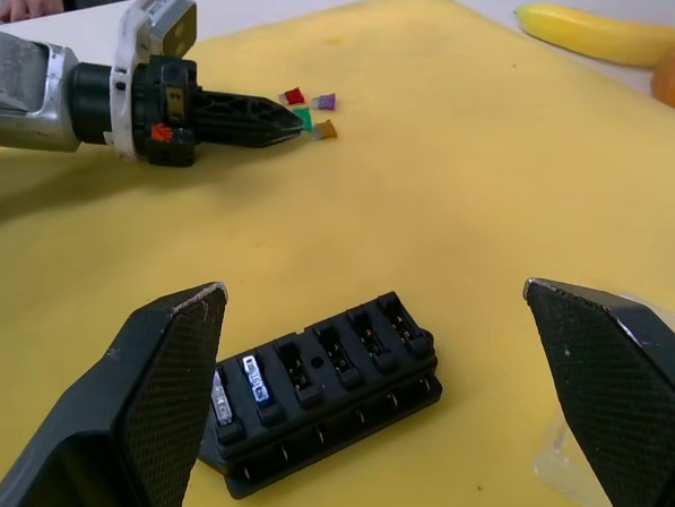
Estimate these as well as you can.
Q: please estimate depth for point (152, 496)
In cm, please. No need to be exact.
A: 6 cm
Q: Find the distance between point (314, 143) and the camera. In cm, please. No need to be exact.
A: 32 cm
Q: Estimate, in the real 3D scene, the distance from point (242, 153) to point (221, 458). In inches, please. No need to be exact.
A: 9 in
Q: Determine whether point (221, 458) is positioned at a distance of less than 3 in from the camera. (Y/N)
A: N
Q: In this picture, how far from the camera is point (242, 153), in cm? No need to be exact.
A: 32 cm
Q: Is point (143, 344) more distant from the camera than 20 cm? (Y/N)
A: N
